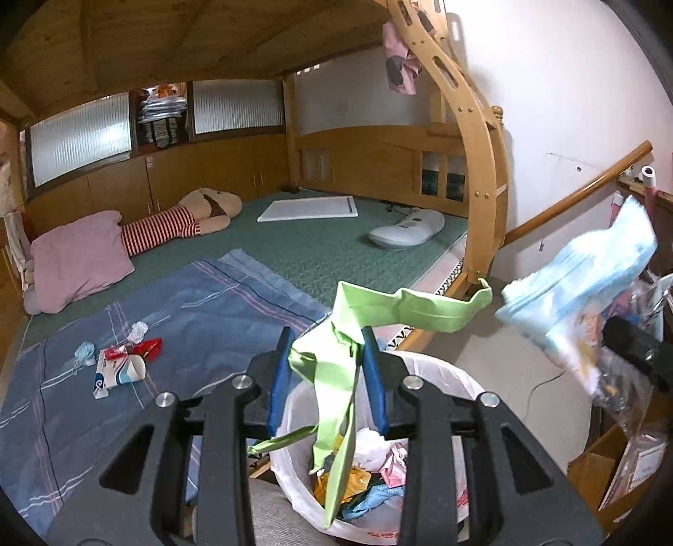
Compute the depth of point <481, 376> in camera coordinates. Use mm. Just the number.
754

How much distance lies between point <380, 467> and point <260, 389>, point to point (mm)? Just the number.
374

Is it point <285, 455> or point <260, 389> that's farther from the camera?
point <285, 455>

